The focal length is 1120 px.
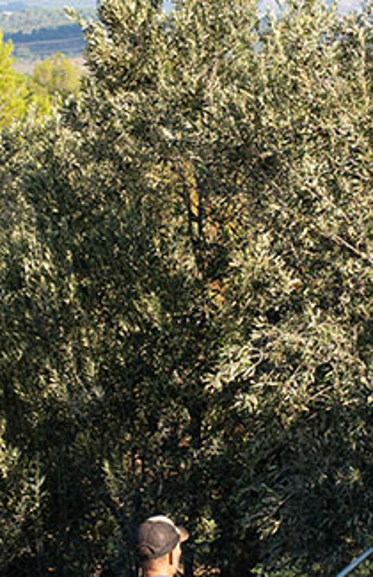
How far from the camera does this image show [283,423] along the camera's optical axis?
8.87 meters

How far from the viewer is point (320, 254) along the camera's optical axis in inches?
364

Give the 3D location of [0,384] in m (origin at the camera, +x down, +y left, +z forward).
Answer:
(1.00, 1.93, 11.66)

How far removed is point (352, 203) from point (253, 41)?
13.0ft

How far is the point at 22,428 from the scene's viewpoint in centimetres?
1142

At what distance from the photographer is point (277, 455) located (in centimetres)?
959

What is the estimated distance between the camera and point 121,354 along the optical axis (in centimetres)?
1108

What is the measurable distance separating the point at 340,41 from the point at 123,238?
10.1 feet

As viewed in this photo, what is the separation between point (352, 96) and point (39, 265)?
3466 mm

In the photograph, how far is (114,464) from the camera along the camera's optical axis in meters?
10.8

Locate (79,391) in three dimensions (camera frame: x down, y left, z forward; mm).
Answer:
(1000, 1043, 10878)

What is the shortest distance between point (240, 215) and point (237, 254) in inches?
72.4

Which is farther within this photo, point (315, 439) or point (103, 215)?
point (103, 215)

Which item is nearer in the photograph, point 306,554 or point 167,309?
point 306,554

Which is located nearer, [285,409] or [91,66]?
[285,409]

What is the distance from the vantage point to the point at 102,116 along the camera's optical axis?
12492mm

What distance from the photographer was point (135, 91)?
12149 mm

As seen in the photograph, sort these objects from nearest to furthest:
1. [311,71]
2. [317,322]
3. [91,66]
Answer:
[317,322] → [311,71] → [91,66]

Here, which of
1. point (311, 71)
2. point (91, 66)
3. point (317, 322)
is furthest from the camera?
point (91, 66)

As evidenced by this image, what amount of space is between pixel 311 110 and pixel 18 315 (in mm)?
3678

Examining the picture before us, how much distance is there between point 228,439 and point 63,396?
1654mm

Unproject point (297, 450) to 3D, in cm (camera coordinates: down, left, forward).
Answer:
(127, -87, 883)

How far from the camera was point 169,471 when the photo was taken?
1090 cm
